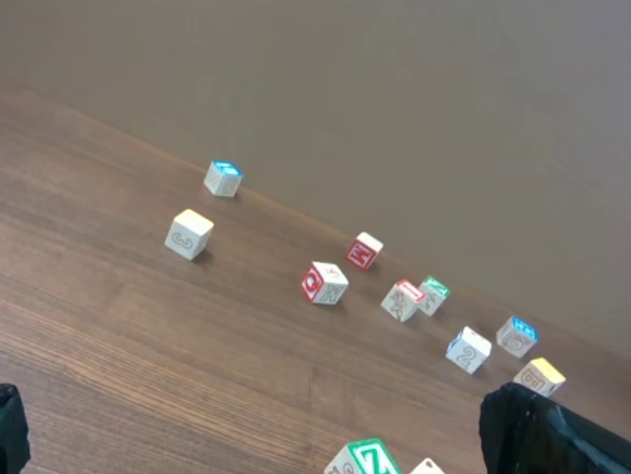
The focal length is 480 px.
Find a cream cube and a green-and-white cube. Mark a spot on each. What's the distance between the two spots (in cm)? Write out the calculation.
Cream cube: at (190, 231), depth ≈ 43.1 cm
Green-and-white cube: at (361, 473), depth ≈ 28.2 cm
Difference across the image ≈ 18.9 cm
Depth difference = 43.1 - 28.2 = 14.9 cm
Total distance = √(difference across the image² + depth difference²) = √(18.9² + 14.9²) = 24.1 cm
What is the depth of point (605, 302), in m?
0.656
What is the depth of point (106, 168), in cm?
52.0
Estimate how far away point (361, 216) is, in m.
0.638
